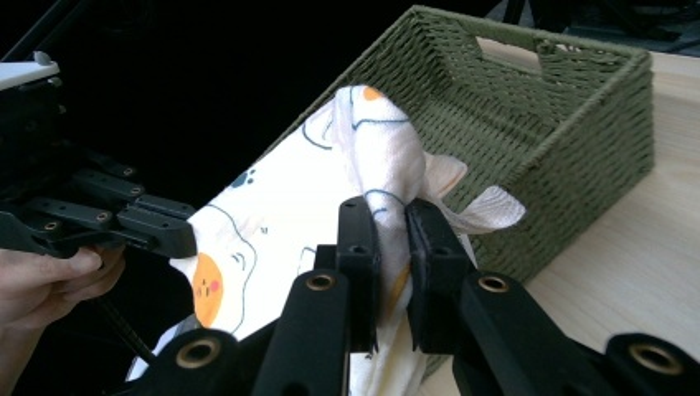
Comparing pixel (672, 43) with pixel (301, 289), the nearer to the camera is pixel (301, 289).
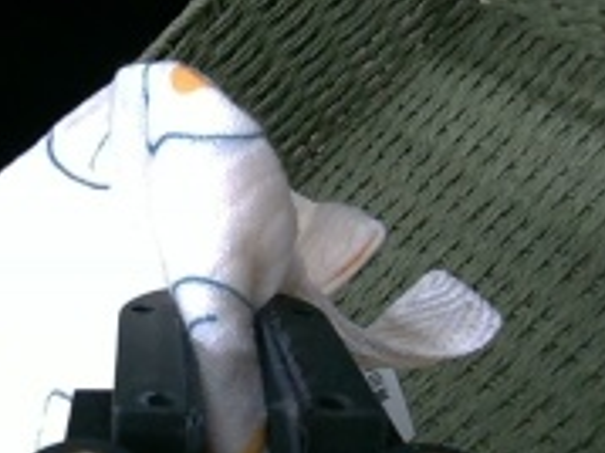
Comparing pixel (332, 130) with pixel (167, 268), the nearer to the camera is pixel (167, 268).
